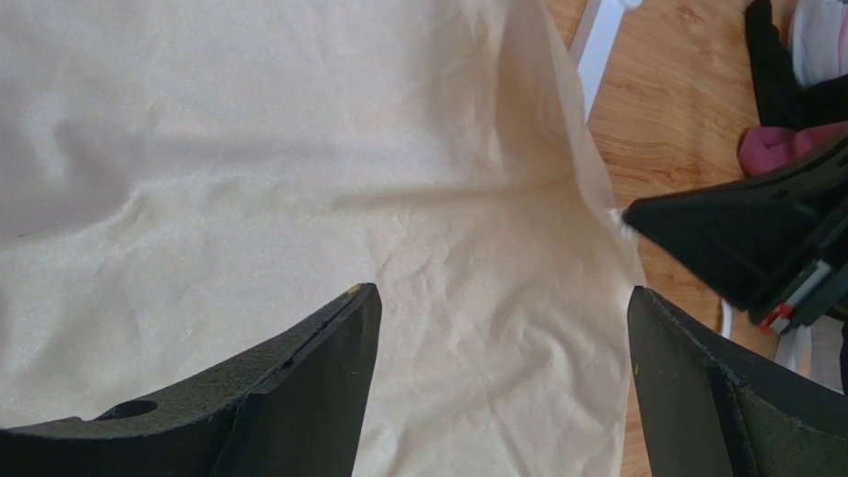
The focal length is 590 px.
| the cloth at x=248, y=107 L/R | left |
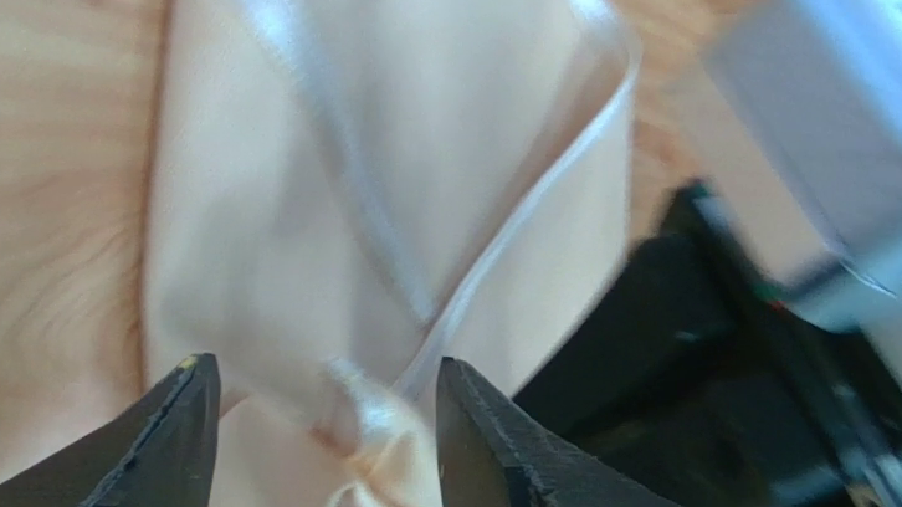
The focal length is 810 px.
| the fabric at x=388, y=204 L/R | right |
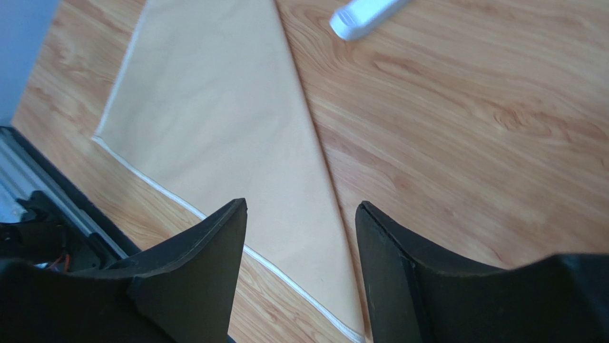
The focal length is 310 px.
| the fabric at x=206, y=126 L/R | left |
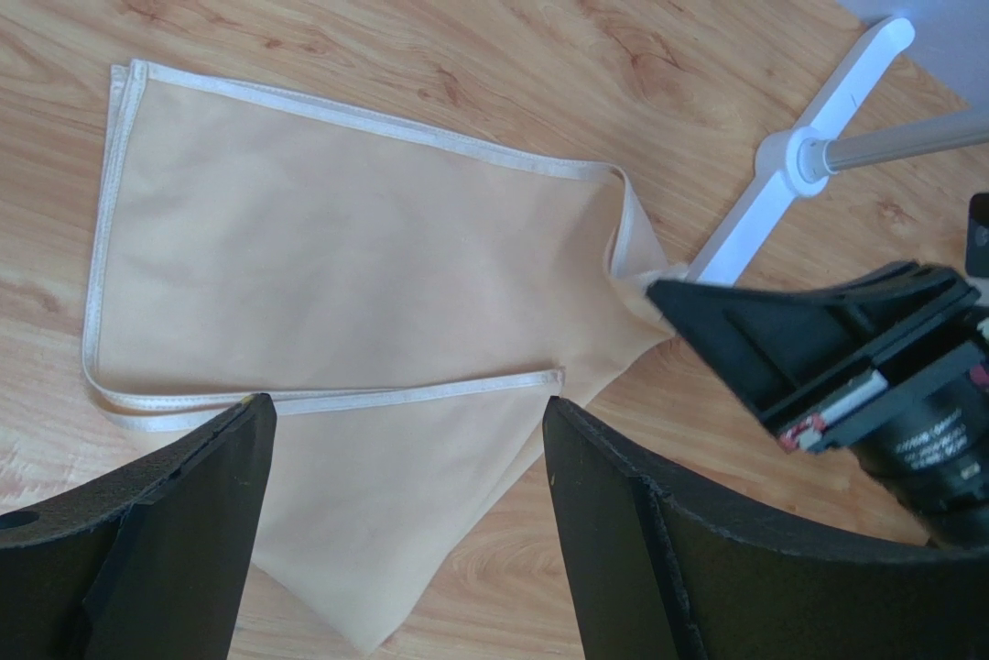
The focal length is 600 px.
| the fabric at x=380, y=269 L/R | left |
